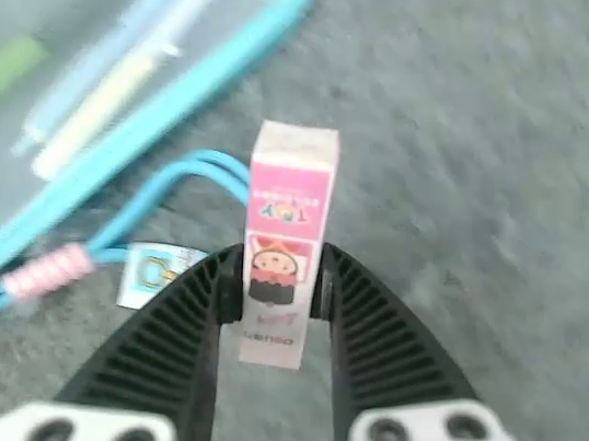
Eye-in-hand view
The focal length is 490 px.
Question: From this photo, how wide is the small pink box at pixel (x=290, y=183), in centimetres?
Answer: 1.8 centimetres.

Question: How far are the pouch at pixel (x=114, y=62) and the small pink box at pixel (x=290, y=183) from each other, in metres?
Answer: 0.157 metres.

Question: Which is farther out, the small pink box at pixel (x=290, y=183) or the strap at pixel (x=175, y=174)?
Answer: The strap.

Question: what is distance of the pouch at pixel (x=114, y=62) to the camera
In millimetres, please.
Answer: 223 millimetres.

